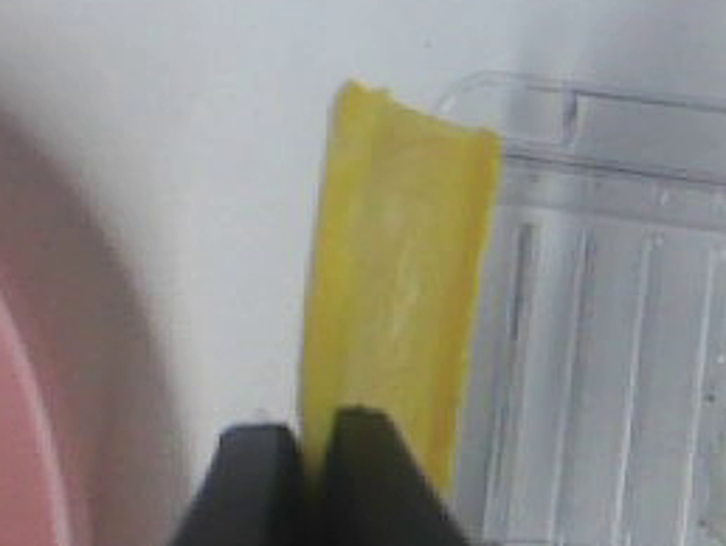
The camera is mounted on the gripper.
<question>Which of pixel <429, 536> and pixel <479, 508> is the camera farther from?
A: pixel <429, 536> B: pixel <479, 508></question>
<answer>B</answer>
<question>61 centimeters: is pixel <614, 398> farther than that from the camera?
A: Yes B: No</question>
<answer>B</answer>
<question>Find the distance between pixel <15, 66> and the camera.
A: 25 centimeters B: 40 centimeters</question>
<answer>A</answer>
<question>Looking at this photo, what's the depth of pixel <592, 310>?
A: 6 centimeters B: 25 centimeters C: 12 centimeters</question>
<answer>B</answer>
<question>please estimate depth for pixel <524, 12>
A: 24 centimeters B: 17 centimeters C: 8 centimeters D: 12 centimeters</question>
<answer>A</answer>
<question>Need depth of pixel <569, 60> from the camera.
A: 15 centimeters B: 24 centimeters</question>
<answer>B</answer>
